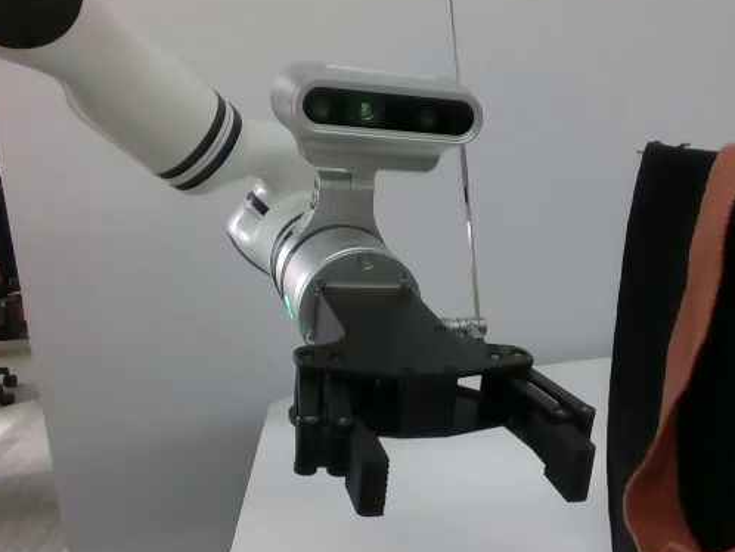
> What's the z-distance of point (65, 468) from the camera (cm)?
About 84.2 centimeters.
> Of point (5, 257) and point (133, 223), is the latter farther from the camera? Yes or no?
No.
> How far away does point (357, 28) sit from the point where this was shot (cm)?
About 79.1 centimeters.
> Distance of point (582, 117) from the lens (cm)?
About 81.6 centimeters.
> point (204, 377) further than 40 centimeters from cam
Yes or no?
Yes.
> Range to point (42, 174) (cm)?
About 80.4 centimeters.
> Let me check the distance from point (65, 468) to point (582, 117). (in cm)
About 57.4 centimeters.
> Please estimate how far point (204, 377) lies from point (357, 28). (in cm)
About 34.4 centimeters.
